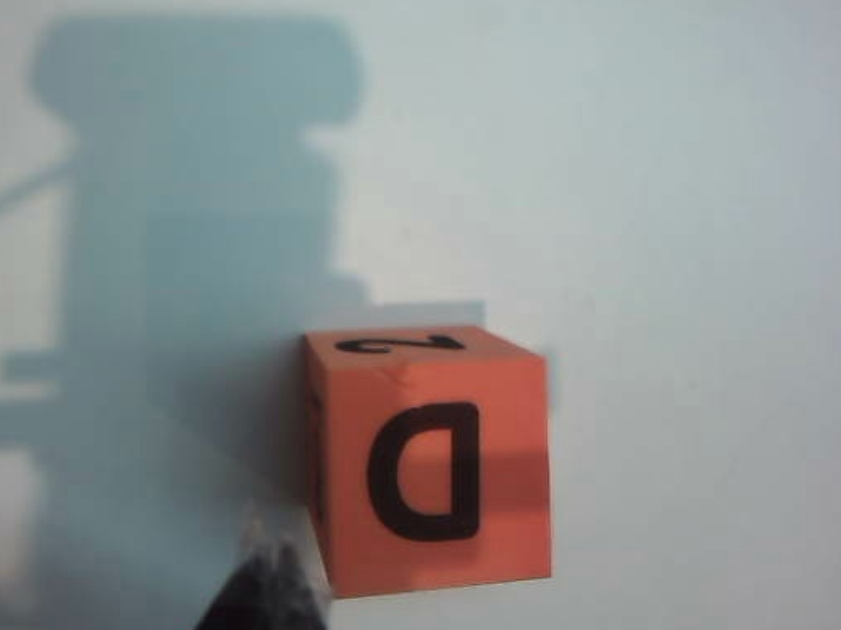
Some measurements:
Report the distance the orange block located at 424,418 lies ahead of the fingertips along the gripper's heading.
6.3 cm
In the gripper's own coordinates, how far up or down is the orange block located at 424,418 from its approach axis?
3.3 cm down
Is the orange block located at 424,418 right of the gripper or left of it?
right
